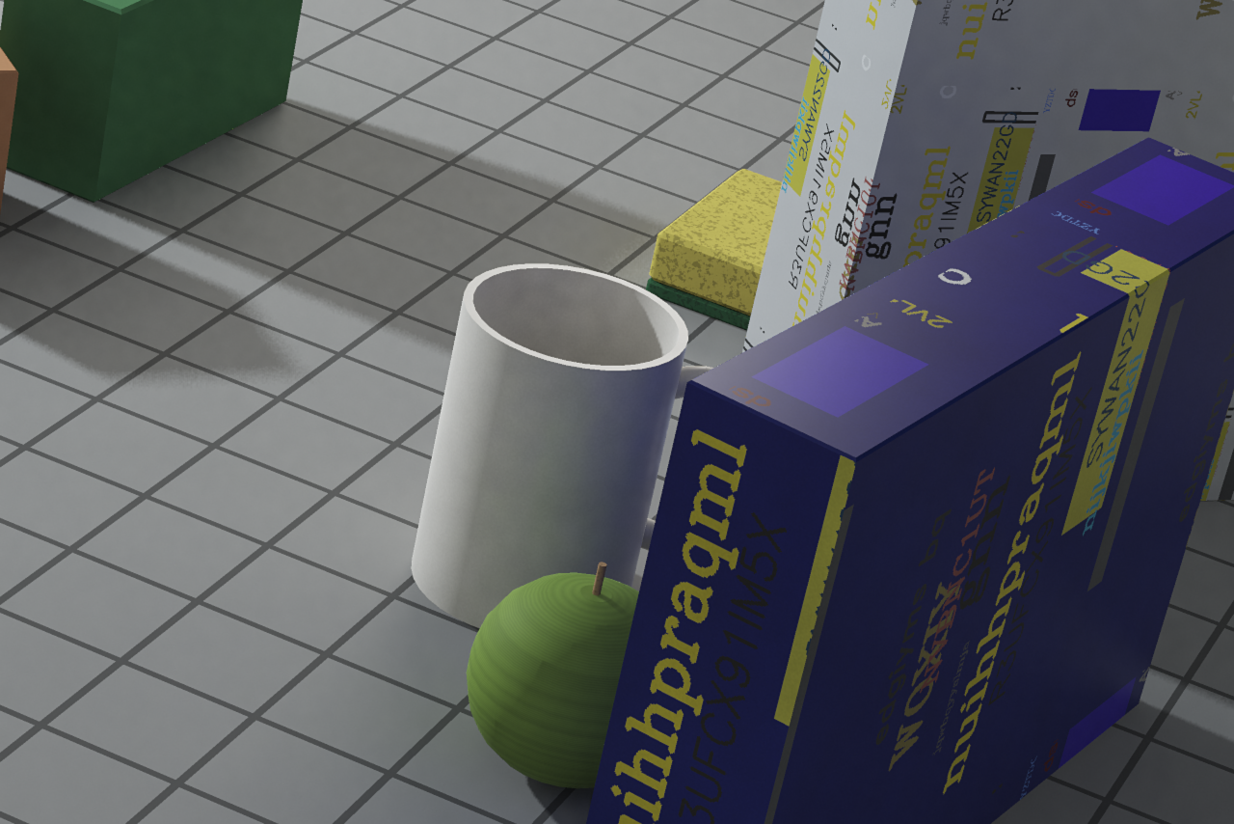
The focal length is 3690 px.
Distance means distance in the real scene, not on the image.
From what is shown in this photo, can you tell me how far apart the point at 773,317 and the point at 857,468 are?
38.1 centimetres

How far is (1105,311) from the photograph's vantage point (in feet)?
3.411

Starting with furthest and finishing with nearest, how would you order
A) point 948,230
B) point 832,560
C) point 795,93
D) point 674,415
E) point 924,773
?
1. point 795,93
2. point 674,415
3. point 948,230
4. point 924,773
5. point 832,560

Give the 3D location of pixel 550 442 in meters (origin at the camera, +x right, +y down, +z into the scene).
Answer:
(-0.021, 0.010, 1.157)

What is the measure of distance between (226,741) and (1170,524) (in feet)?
1.013

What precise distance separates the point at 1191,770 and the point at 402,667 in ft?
0.850

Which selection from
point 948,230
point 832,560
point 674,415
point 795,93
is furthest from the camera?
point 795,93

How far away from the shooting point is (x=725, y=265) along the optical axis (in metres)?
1.421

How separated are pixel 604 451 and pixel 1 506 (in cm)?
20.1

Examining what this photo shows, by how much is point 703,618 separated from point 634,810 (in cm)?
6.5

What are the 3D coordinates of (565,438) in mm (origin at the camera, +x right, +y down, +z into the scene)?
(-16, 8, 1156)

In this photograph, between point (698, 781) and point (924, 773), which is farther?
point (924, 773)

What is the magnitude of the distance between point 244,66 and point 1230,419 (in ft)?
1.385

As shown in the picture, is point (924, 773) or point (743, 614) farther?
point (924, 773)

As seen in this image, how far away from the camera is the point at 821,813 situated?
39.78 inches

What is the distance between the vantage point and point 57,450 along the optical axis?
123.9 cm

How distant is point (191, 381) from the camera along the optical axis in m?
1.301

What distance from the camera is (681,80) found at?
64.79 inches

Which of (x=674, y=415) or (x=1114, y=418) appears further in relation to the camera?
(x=674, y=415)

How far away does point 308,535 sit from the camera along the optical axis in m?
1.221

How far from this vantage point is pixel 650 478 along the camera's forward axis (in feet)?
3.890

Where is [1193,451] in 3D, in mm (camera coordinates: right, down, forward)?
(182, 12, 1165)

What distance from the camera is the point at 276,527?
1.222 metres
